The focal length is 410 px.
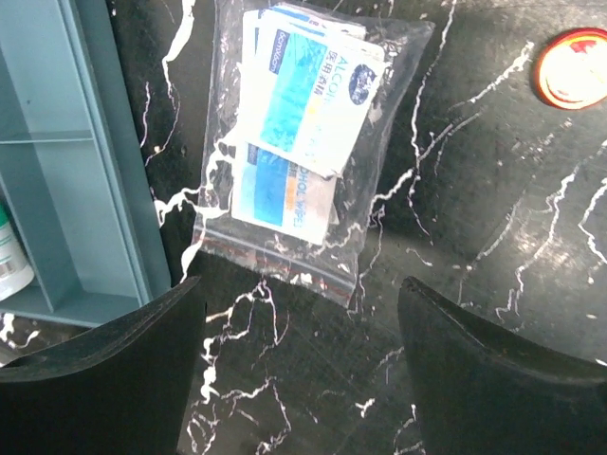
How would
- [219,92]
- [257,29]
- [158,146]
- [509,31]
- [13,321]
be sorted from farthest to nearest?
1. [13,321]
2. [158,146]
3. [219,92]
4. [257,29]
5. [509,31]

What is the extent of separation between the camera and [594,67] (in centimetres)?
13.4

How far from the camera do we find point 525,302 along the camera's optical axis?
0.593 feet

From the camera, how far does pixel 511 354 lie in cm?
7.8

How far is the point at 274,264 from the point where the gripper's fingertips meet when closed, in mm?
67

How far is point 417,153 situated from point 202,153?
4.03 inches

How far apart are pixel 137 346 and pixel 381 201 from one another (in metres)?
0.125

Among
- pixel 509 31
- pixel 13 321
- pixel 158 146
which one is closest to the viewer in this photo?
pixel 509 31

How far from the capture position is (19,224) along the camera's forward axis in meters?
0.227

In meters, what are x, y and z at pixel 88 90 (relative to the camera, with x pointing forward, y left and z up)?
(0.175, 0.092, 0.058)

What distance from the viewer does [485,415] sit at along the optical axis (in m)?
0.075

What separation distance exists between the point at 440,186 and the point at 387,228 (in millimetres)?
30

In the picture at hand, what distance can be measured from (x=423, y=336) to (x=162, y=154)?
0.158 meters

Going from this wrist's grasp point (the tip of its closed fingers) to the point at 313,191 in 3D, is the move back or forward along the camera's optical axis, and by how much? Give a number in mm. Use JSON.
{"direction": "forward", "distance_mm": 40}

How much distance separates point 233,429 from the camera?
280mm

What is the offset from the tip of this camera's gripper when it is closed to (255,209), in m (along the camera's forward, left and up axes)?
(0.054, 0.023, 0.030)

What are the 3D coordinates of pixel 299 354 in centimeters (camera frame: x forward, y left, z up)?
(23.4, 0.2, -7.2)

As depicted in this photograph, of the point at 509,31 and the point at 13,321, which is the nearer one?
the point at 509,31

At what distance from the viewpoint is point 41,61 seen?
0.209 meters

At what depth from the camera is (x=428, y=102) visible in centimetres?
16.2

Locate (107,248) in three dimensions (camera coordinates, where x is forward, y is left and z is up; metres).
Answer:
(0.245, 0.117, -0.013)

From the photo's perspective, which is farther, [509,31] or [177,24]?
[177,24]

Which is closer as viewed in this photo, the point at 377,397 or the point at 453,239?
the point at 453,239

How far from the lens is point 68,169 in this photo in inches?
9.08

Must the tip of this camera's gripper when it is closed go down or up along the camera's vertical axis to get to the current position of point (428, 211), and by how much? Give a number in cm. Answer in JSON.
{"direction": "up", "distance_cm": 2.7}

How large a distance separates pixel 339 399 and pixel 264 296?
0.251ft

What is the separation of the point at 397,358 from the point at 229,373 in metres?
0.109
